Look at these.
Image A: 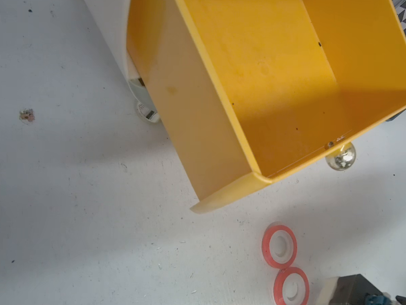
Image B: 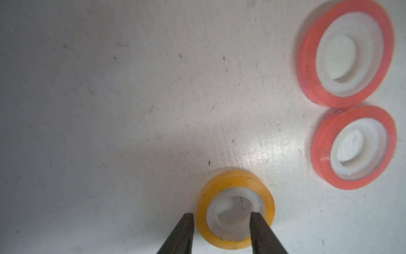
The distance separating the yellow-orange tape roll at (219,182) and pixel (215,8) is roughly 9 centimetres.
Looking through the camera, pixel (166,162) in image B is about 9 centimetres away.
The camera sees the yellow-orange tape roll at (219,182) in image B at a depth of 9 centimetres.
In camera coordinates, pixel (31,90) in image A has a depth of 23 centimetres.
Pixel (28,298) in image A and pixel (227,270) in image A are 17 centimetres apart.
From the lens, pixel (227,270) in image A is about 25 centimetres away.
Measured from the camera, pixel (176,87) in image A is 12 centimetres away.
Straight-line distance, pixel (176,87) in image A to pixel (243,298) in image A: 23 centimetres.
